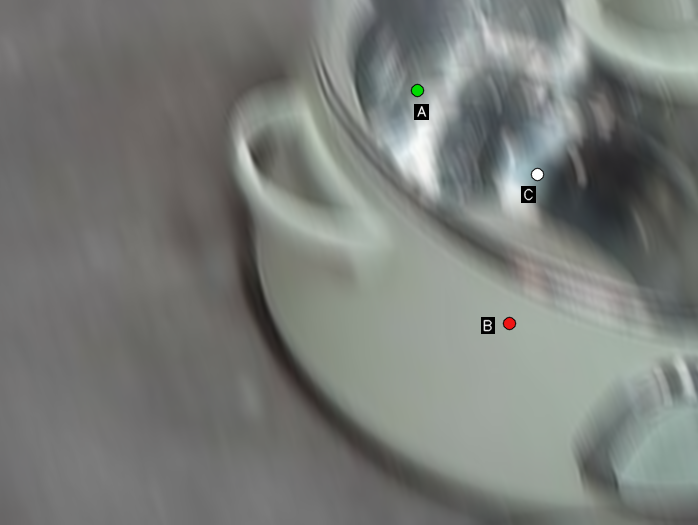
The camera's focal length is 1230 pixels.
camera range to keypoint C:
56.6 cm
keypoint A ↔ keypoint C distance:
8.0 cm
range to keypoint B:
39.0 cm
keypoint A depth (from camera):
52.0 cm
